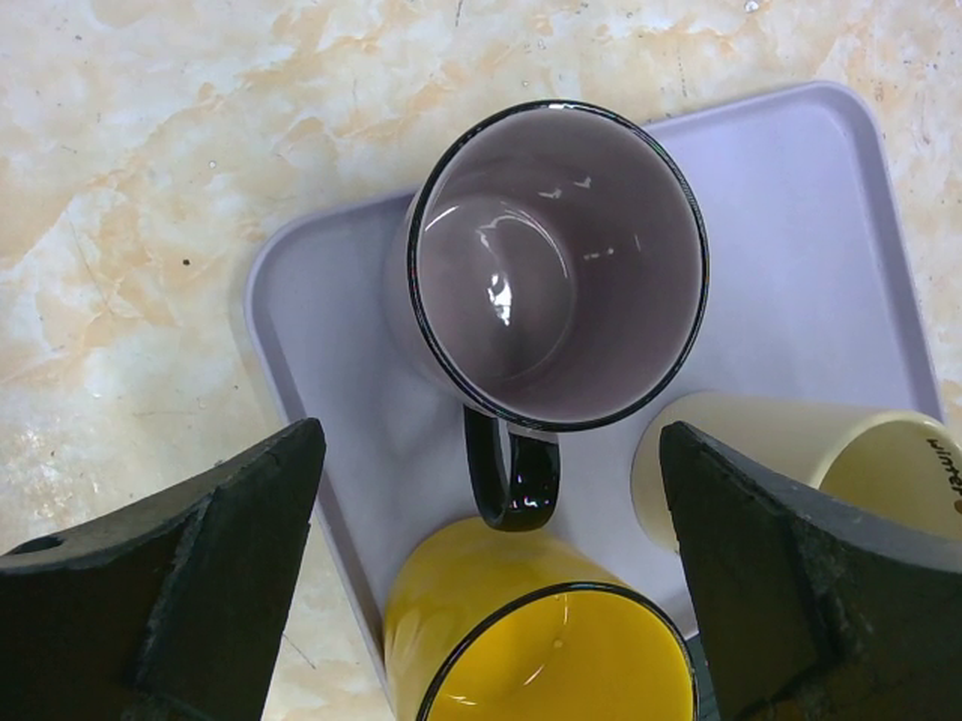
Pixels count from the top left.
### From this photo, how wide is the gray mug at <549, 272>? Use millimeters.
84 mm

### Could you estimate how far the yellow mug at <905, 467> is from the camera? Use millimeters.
208 mm

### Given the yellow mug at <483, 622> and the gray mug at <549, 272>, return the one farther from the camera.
the gray mug

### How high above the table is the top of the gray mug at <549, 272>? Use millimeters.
89 mm

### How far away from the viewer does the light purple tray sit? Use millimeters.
290 mm

